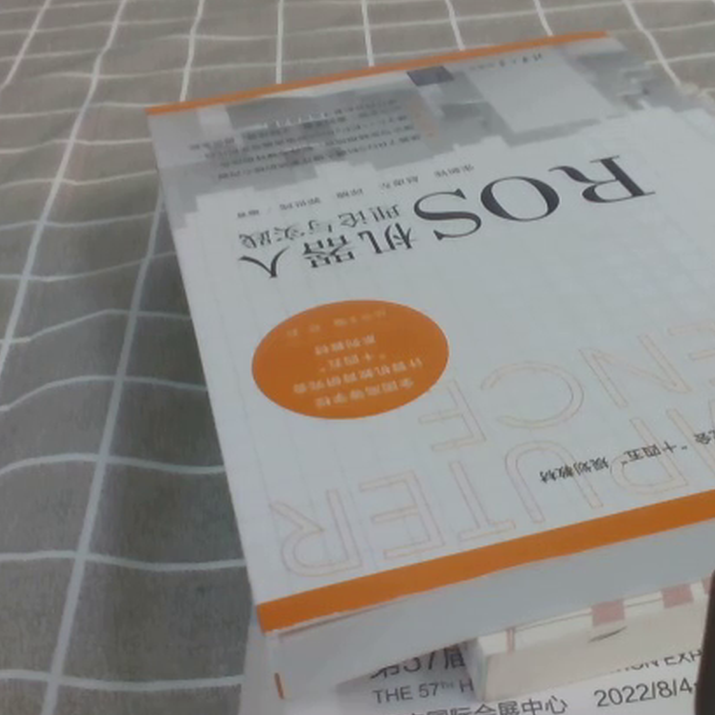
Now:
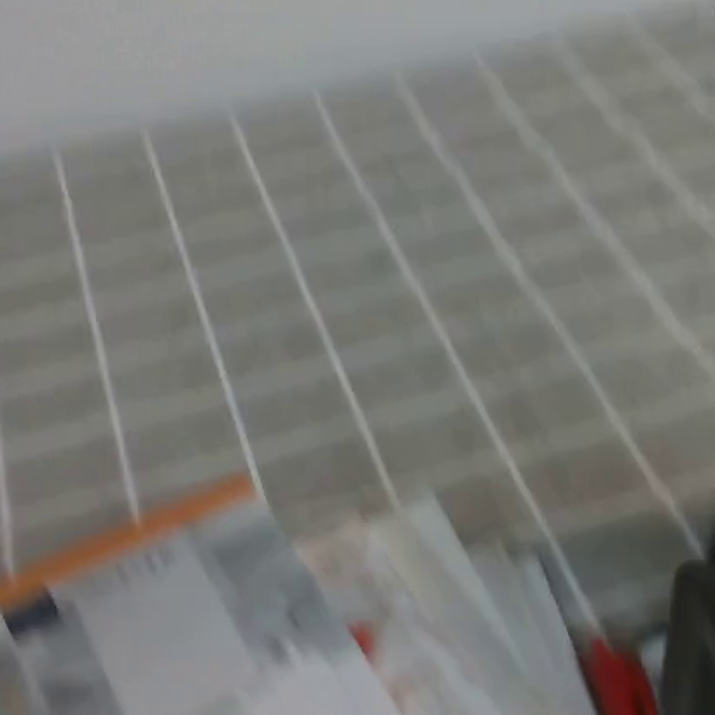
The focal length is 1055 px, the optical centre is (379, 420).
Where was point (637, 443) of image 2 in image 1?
out of view
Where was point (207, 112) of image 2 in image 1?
out of view
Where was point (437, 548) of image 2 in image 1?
out of view
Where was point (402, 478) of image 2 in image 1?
out of view
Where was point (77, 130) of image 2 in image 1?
out of view
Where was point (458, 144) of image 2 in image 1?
out of view
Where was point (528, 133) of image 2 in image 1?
out of view
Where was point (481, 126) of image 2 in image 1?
out of view
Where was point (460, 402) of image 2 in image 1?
out of view
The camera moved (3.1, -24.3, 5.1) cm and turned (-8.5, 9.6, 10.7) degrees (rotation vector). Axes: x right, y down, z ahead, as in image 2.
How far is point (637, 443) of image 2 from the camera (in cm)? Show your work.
Match in image 1: out of view, so can't triangulate
Depth ≈ 41.6 cm
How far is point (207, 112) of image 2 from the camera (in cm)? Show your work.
Match in image 1: out of view, so can't triangulate
Depth ≈ 59.1 cm
